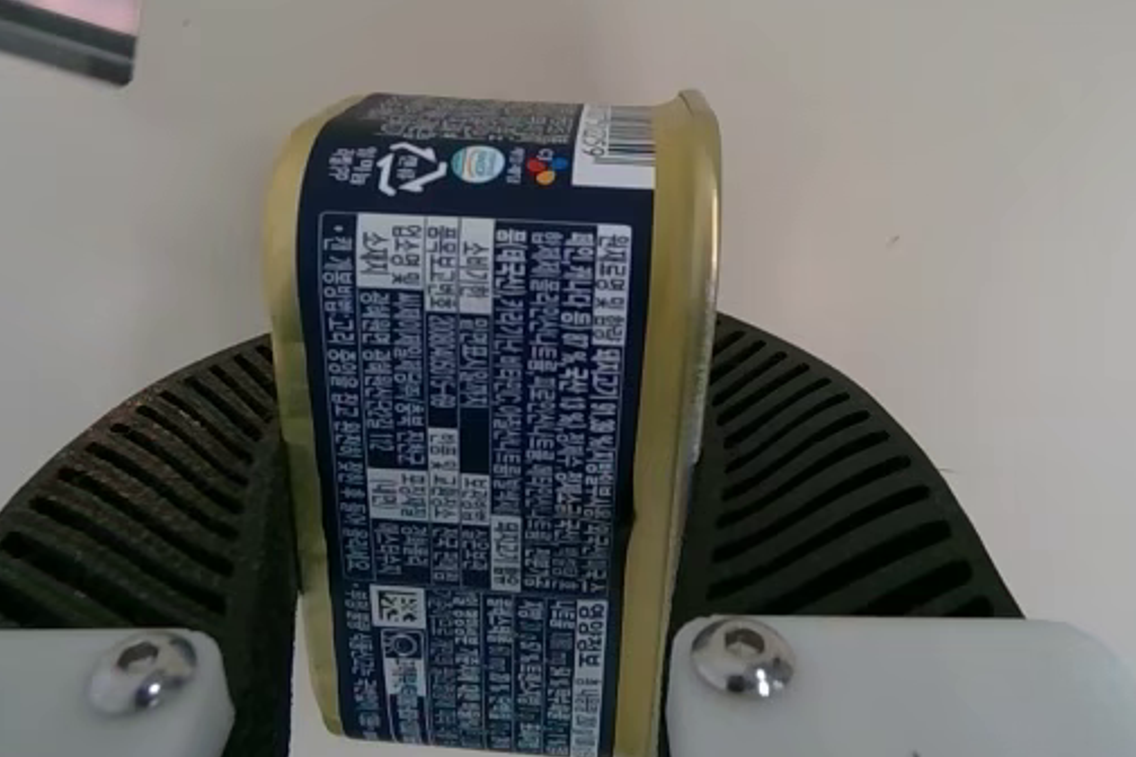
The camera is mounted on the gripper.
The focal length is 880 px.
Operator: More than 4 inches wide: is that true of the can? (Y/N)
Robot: N.
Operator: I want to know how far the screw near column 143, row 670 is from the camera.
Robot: 2.6 inches.
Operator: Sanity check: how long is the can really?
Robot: 3.3 inches.
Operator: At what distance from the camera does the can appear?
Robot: 3.7 inches.
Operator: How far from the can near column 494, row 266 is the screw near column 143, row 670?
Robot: 1.9 inches.
